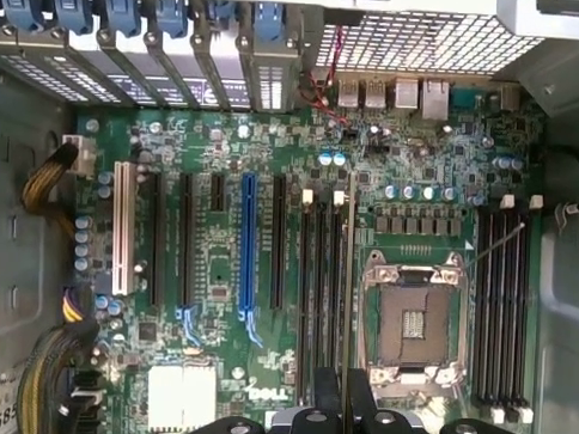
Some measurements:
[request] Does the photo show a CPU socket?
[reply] yes
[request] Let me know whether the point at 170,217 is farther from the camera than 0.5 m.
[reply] no
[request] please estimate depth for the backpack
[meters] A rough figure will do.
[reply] This image doesn't seem to have a backpack in it.
